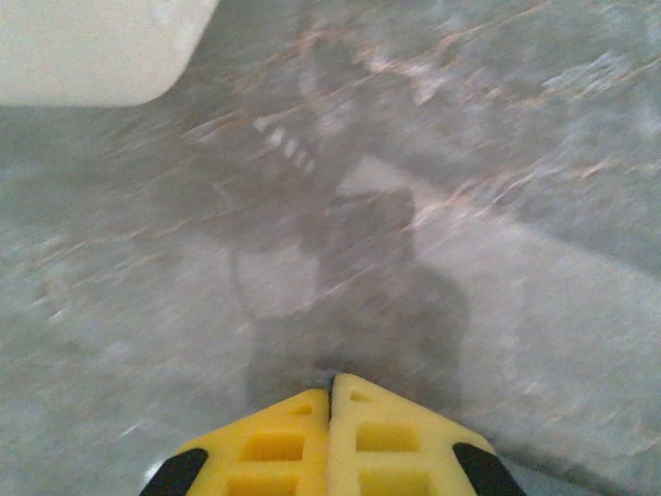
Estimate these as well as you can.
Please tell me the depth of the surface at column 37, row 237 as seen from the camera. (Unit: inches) about 4 inches
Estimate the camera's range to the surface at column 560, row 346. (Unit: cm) about 10 centimetres
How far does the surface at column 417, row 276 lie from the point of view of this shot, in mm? about 101 millimetres
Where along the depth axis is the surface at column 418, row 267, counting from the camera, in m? about 0.10 metres
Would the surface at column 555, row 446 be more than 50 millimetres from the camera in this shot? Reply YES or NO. YES
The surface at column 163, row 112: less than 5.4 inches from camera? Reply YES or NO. YES
